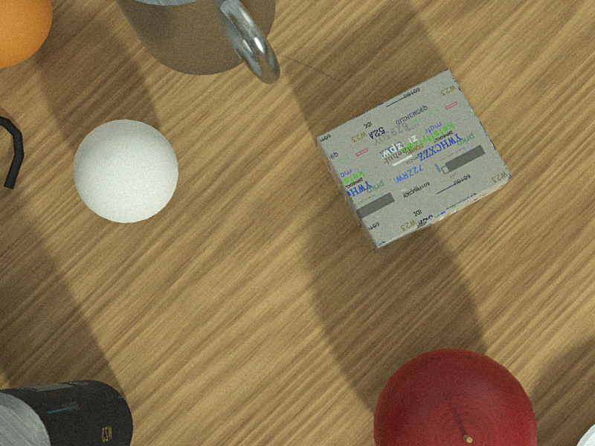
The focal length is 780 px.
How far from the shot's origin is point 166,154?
41.7 cm

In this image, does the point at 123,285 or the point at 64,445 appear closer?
the point at 64,445

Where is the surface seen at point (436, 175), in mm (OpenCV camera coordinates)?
(75, -26, 419)

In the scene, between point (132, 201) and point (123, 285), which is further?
point (123, 285)

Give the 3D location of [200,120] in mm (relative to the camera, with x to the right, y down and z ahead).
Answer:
(-57, -61, 462)

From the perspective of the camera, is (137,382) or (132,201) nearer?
(132,201)

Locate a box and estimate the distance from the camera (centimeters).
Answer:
(413, 160), 42.1 centimeters

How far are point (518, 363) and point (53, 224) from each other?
277 millimetres

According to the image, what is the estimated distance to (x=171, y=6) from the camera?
0.37 m

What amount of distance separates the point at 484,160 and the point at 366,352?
124 mm

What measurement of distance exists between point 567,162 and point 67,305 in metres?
0.30

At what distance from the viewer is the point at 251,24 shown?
1.255 ft

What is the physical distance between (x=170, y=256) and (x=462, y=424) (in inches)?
7.49

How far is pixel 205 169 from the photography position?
457 mm

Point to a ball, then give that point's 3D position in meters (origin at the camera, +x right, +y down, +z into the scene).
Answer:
[125, 171], at (-0.089, -0.027, 0.402)

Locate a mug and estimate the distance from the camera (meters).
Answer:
(207,34), 0.411 meters

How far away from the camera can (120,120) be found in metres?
0.42

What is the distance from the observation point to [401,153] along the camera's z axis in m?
0.42

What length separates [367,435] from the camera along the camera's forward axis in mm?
428

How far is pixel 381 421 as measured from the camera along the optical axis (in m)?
0.38
